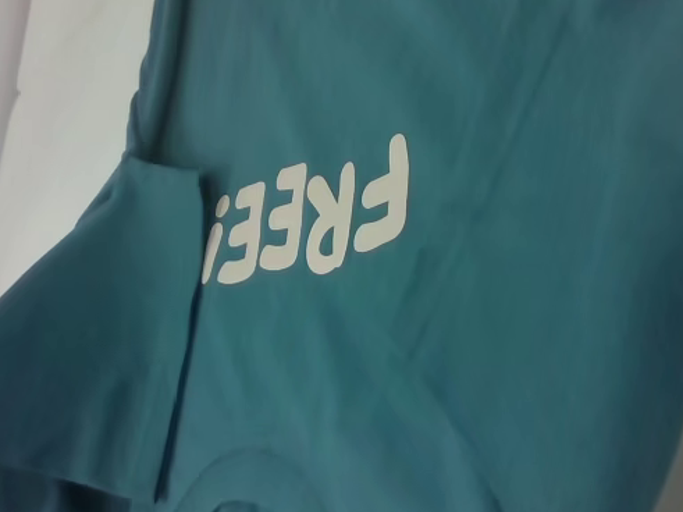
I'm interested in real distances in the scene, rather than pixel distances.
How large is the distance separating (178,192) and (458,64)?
0.211 metres

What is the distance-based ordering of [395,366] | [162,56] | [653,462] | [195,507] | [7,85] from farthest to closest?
1. [7,85]
2. [162,56]
3. [195,507]
4. [395,366]
5. [653,462]

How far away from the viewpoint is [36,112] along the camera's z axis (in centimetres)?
91.0

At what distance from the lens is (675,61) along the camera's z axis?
0.829ft

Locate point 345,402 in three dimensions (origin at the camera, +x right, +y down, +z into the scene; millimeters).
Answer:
(2, 58, 331)

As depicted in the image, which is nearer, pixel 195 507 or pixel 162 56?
pixel 195 507

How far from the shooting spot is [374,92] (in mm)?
377

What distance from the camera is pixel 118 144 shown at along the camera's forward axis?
0.675m

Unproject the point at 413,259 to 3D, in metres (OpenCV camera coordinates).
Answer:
(0.028, 0.001, 0.326)

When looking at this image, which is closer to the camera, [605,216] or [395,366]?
[605,216]

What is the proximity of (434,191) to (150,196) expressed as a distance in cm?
22.0

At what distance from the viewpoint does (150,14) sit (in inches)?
26.91

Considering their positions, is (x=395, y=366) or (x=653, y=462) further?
(x=395, y=366)

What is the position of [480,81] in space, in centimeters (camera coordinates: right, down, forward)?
(5.3, -6.7, 32.2)

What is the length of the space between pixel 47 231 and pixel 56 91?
0.552 feet

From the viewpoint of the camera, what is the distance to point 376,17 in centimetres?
39.3

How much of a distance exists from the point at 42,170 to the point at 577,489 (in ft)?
2.359

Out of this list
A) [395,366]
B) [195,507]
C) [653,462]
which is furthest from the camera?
[195,507]

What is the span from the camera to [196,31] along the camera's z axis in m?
0.569

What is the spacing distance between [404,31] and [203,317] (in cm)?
18.7

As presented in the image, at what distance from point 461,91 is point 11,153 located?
29.87 inches

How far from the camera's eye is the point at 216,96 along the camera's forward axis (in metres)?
0.516

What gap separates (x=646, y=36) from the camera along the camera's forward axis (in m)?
0.264
